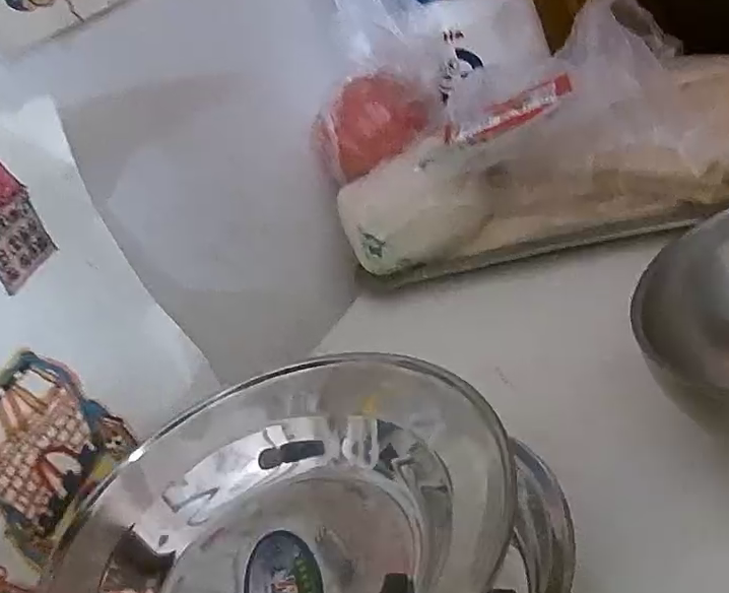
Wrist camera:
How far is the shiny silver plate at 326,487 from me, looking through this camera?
218 millimetres
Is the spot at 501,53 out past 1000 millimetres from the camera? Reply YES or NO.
NO
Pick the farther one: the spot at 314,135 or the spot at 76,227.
The spot at 314,135
